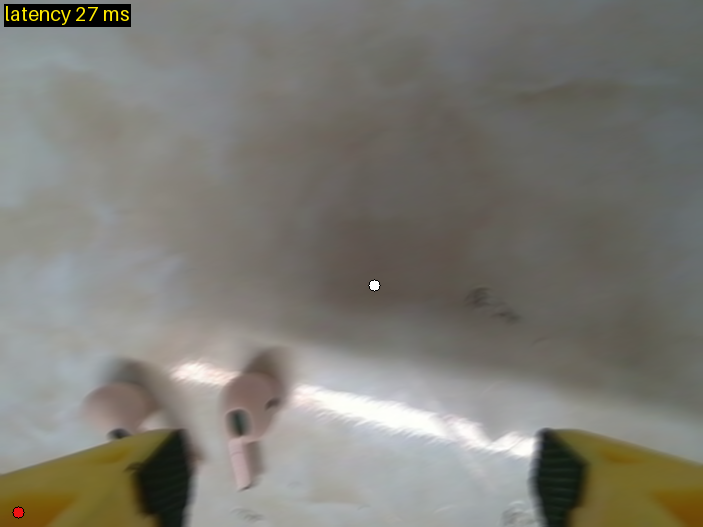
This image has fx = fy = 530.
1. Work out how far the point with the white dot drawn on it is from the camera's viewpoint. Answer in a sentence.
The range from the camera to the point with the white dot drawn on it is 12.2 cm.
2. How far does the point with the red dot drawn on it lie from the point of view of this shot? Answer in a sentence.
The camera depth at the point with the red dot drawn on it is 7.1 cm.
